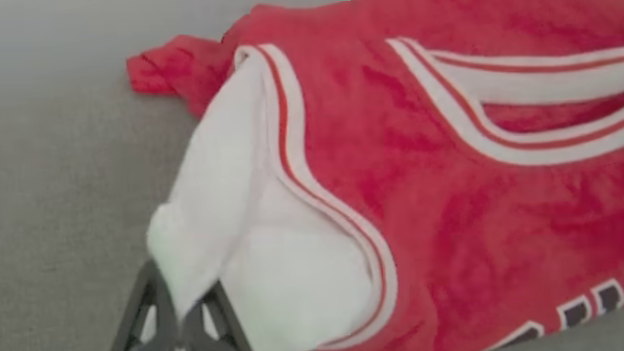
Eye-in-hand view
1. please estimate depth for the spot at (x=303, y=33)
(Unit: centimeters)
24.5 centimeters
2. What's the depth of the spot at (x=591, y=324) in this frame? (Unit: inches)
9.1 inches
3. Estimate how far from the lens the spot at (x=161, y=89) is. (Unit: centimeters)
28.4 centimeters
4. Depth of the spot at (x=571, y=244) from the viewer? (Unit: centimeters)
24.4 centimeters
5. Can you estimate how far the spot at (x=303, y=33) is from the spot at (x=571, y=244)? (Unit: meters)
0.145 meters
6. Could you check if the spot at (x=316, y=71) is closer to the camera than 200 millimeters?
No
